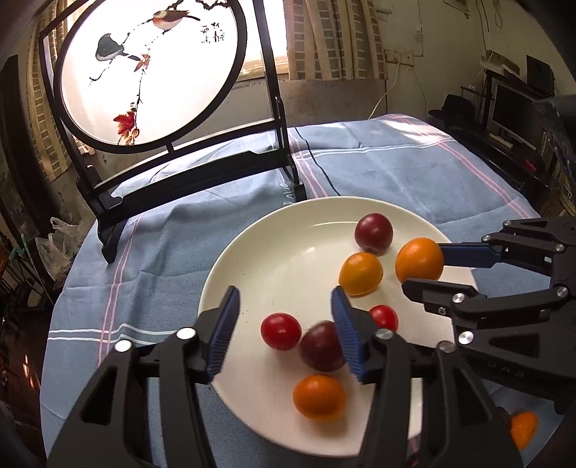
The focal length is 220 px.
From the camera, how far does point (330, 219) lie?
25.1 cm

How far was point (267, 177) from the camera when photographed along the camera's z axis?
378mm

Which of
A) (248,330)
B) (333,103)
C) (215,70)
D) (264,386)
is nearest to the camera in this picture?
(264,386)

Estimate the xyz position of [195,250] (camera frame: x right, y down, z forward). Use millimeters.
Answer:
(-118, 18, 277)

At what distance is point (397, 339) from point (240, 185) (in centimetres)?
35.3

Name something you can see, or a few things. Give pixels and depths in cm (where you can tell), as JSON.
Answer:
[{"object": "dark purple plum", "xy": [322, 346], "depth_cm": 13.4}, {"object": "orange fruit", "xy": [523, 428]}, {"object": "black wooden stand", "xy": [151, 72], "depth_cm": 19.5}]

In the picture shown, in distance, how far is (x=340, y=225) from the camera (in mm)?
248

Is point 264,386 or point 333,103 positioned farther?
point 333,103

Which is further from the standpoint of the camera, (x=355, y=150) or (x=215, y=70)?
(x=355, y=150)

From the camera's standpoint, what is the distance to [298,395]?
11.6 centimetres

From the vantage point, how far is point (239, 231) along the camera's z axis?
29.1cm

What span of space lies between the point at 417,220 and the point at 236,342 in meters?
0.221

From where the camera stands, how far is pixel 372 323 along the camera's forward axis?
0.083 metres

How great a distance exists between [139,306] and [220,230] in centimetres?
15.1

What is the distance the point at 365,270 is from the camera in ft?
0.579

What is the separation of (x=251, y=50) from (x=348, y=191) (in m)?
0.865

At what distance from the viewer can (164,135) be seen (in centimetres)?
26.2

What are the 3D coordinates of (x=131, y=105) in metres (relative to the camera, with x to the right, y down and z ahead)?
(-0.213, -0.183, 0.212)
